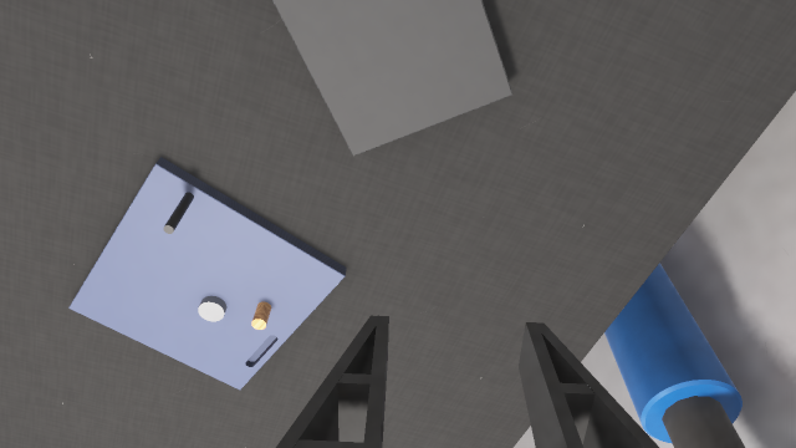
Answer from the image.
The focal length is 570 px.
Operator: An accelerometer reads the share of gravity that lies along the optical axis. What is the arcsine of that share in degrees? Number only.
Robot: 57
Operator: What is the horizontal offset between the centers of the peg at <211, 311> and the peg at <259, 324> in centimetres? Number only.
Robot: 4.2
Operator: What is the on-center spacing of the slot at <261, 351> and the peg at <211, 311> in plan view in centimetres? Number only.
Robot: 6.2
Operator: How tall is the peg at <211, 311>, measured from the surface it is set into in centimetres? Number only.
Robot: 0.8
